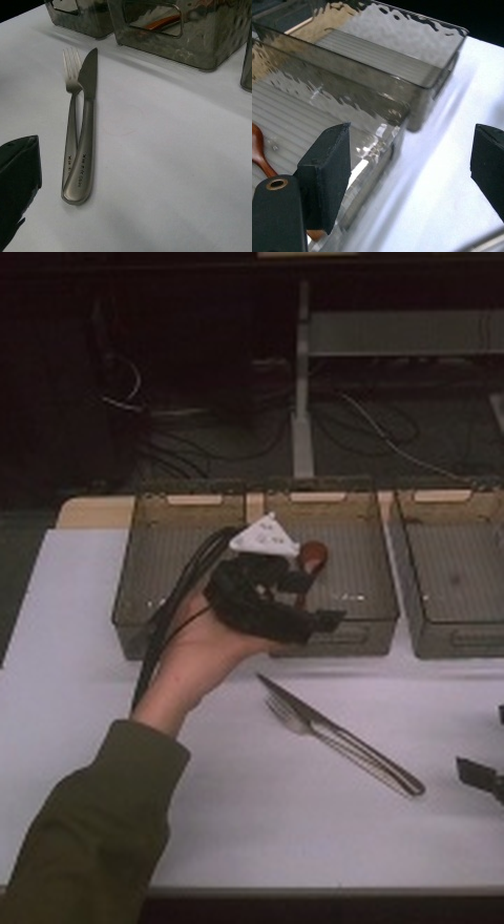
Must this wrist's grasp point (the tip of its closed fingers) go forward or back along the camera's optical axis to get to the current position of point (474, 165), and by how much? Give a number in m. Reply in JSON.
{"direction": "back", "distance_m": 0.018}

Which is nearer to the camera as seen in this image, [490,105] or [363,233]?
[363,233]

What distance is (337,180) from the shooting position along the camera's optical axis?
82 mm

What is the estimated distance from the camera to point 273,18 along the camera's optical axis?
335mm

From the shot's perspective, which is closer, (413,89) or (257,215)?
(257,215)

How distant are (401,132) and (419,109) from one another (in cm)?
5.6

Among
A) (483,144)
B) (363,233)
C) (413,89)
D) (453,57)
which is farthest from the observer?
(453,57)

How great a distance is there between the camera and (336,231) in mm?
165

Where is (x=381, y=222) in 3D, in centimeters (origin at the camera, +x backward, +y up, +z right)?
(-22.2, -9.4, 0.4)

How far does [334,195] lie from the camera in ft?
0.255

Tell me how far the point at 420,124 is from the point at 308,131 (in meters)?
0.140

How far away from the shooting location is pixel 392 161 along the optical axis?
0.795 feet

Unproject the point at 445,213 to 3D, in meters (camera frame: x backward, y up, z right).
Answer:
(-0.228, -0.090, 0.069)

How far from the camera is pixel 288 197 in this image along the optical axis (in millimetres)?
62

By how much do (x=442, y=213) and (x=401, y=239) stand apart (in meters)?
0.050

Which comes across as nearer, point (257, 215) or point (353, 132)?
point (257, 215)

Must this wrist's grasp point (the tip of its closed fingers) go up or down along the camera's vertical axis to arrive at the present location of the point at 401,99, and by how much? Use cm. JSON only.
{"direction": "up", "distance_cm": 3.7}

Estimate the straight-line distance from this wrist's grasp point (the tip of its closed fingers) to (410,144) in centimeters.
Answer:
17.2

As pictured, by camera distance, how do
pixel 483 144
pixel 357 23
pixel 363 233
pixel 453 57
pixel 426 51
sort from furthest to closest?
pixel 357 23
pixel 426 51
pixel 453 57
pixel 363 233
pixel 483 144

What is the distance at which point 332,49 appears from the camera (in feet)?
1.313

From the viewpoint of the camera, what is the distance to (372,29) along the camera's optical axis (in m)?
0.397

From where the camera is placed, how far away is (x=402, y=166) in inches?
10.30

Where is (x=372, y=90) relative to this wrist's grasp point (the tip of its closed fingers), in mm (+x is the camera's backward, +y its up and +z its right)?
(-122, 42, -23)

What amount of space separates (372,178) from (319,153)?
137 mm

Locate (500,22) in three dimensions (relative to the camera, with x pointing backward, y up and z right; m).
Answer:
(-0.622, 0.295, 0.348)

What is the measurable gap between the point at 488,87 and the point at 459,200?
203 mm

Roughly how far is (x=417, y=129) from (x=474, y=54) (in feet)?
0.729
